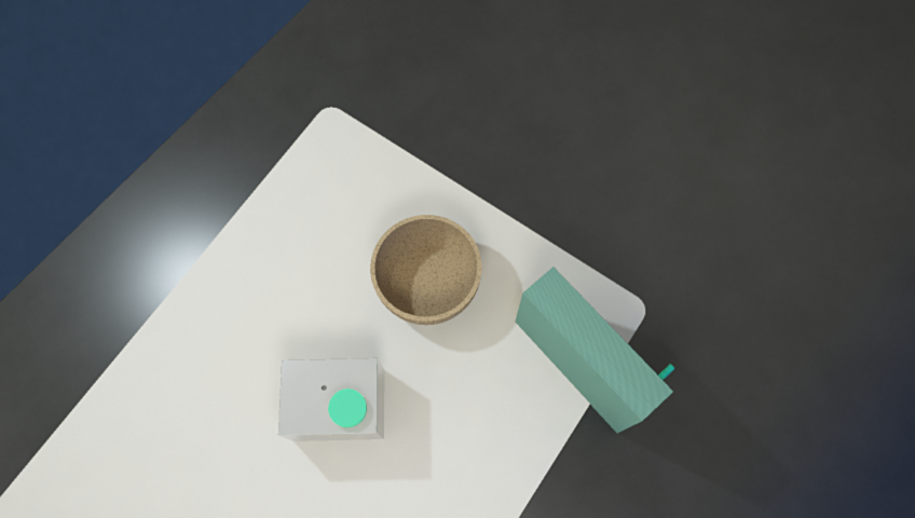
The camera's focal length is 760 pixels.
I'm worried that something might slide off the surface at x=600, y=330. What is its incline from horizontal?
About 0°.
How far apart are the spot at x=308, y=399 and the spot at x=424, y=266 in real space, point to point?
About 0.191 m.
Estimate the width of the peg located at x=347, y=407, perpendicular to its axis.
About 0.034 m.
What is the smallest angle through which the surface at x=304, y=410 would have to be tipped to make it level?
About 0°.
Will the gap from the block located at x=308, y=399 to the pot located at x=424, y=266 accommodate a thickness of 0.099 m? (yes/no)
No.
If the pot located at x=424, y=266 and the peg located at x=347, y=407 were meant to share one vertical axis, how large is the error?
About 0.156 m.
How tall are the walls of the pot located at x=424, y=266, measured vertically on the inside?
About 0.048 m.
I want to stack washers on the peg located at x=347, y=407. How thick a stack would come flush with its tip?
About 0.008 m.
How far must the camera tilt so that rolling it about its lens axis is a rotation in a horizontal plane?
About 18°.
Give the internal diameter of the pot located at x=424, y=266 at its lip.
About 0.102 m.
